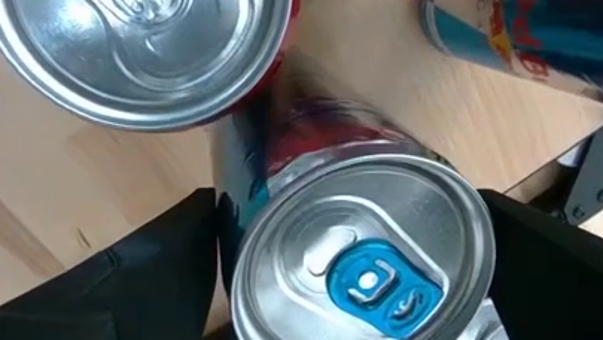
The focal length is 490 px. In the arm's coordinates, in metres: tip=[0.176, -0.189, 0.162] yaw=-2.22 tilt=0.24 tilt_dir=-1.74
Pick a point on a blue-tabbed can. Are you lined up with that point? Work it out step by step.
Blue-tabbed can: pixel (359, 270)
Spot straight below the gripper: (360, 214)
Error right in the image ≈ -0.008 m
Error up in the image ≈ 0.002 m
Image right, in the arm's axes = (cos(yaw), sin(yaw)) = (cos(-2.22), sin(-2.22)) = (-0.605, -0.797)
Image up, in the arm's axes = (-sin(yaw), cos(yaw)) = (0.797, -0.605)
Move = error right × image right + error up × image up = -0.008 × (-0.605, -0.797) + 0.002 × (0.797, -0.605) = (0.006, 0.005) m
New position = tip + move = (0.176, -0.189) + (0.006, 0.005) = (0.182, -0.184) m
Length of the move = √(0.006² + 0.005²) = 0.008 m
Lined up (within 0.02 m)? 0.008 < 0.02, so yes
